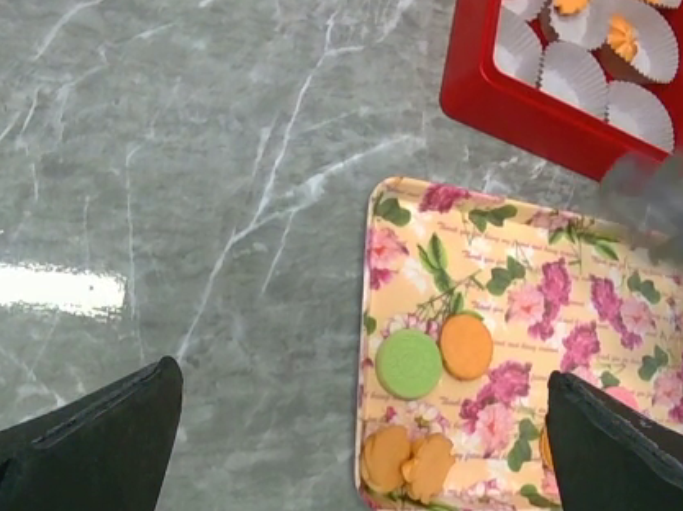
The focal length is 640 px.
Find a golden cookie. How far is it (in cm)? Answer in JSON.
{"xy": [387, 447], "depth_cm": 37.9}
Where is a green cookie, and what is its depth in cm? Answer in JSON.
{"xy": [410, 367], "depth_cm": 40.8}
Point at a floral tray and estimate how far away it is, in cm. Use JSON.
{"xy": [577, 300], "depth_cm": 48.0}
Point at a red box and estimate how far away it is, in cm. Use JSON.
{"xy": [482, 97], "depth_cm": 42.7}
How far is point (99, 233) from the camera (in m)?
0.352
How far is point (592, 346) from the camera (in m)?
0.479
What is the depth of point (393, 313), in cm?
41.5
